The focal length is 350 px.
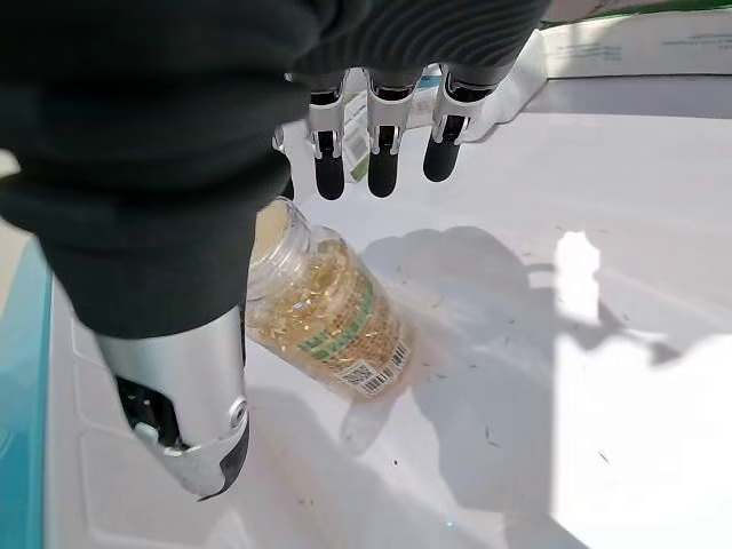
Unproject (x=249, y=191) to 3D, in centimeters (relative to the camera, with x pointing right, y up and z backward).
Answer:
(-1.8, 1.4, -5.7)

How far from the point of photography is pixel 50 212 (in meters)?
0.047

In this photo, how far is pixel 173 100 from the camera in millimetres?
45

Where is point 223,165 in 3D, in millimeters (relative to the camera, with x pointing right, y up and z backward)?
(-21, 17, -54)

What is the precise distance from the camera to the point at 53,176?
47mm

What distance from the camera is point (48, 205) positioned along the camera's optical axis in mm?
47

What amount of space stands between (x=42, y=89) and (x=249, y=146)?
0.081ft

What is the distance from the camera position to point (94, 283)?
2.14 inches

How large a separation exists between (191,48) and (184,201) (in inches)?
0.79

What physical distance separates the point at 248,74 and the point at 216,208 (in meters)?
0.020

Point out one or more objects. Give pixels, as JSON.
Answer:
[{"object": "bottle", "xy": [326, 304]}]

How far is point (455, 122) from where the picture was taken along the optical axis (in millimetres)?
123

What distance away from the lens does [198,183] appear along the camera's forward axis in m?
0.053

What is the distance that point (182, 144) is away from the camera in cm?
4.7
